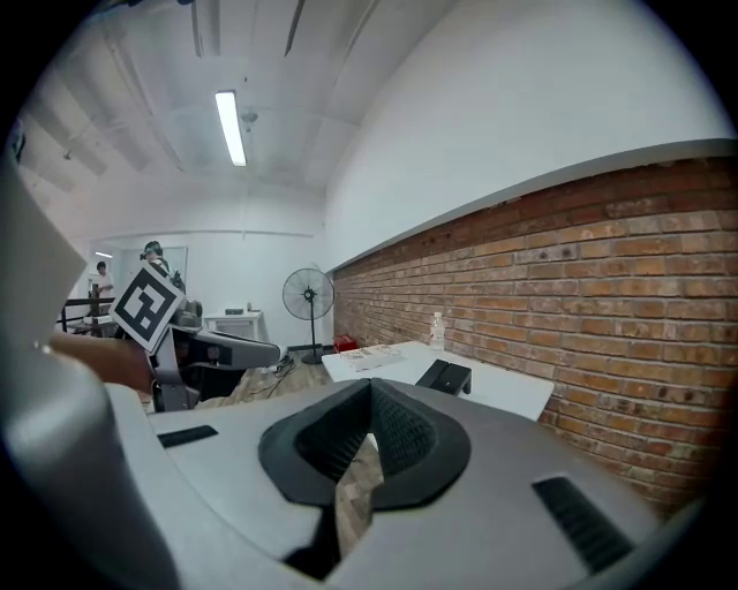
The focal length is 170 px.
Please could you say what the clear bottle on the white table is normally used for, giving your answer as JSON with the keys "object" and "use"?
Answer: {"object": "bottle", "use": "holding liquids such as drinking water"}
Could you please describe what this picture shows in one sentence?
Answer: A wide-angle view over a grey gripper with black jaws shows a bright room with a brick and white wall, a white table holding a few items, a standing fan, and people in the background at the left.
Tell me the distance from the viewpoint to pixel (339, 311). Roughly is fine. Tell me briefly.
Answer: The camera's distance to pixel (339, 311) comes out to 2.7 m.
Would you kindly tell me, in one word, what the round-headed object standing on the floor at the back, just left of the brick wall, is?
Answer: Fan
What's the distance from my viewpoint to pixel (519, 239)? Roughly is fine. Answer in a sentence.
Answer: Seen from the camera, pixel (519, 239) lies at a depth of 0.5 m.
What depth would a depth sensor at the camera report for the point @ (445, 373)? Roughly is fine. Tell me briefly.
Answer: From the lens, the point @ (445, 373) is about 0.5 m away.
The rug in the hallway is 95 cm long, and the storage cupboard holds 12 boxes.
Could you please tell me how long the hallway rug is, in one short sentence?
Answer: The hallway rug is 95 cm long.
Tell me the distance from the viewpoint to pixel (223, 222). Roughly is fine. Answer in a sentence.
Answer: Seen from the camera, pixel (223, 222) lies at a depth of 2.4 m.
